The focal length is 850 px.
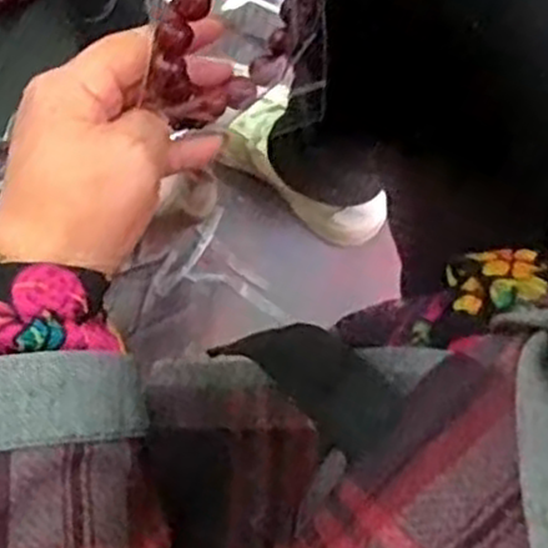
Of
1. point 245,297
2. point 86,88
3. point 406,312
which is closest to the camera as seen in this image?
point 86,88

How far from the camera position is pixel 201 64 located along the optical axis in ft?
1.18

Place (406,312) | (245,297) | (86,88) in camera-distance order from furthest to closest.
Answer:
(245,297)
(406,312)
(86,88)

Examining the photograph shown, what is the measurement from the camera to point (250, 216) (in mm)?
835

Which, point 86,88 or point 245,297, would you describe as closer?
point 86,88

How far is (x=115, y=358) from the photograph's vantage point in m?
0.29

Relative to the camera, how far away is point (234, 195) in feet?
2.74

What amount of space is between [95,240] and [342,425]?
0.11 metres

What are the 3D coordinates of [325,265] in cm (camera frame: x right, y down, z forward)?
(4.5, -1.1, 83.4)

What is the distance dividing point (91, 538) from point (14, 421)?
0.04m

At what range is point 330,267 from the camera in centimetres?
83.4

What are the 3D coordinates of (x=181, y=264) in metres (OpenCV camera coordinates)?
(-0.089, -0.010, 0.806)

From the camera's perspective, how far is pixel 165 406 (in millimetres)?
383

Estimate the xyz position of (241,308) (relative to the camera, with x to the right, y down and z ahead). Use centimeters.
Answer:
(-3.4, 3.1, 82.1)

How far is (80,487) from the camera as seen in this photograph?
27.9 centimetres

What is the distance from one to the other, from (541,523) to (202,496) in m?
0.20

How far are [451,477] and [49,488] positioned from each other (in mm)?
120

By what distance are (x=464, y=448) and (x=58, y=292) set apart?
0.13 metres

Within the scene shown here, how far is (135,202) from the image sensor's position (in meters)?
0.29

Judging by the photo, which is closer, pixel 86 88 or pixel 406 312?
pixel 86 88

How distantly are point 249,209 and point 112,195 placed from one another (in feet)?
1.79

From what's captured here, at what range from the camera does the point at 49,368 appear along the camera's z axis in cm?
27.6
